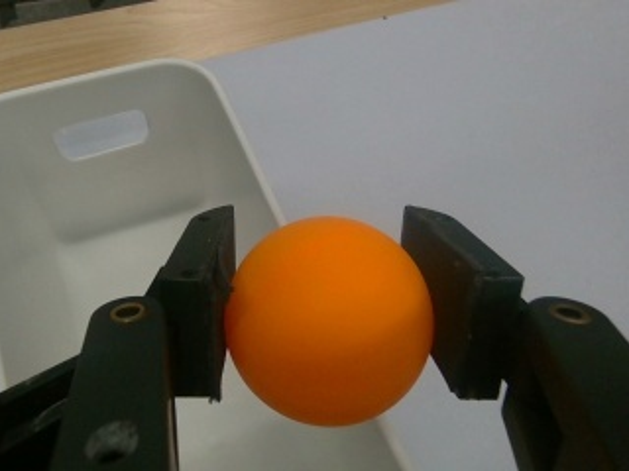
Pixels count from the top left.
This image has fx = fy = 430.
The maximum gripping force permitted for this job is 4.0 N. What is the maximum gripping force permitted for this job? 4.0 N
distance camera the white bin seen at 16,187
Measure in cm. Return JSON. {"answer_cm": 17.7}
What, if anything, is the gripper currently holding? The gripper is holding an orange ball between its two dark fingers.
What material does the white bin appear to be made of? The white bin appears to be made of plastic.
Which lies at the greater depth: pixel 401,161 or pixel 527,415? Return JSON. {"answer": "pixel 401,161"}
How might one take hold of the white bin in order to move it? It may be held by the cut-out opening in its side wall.
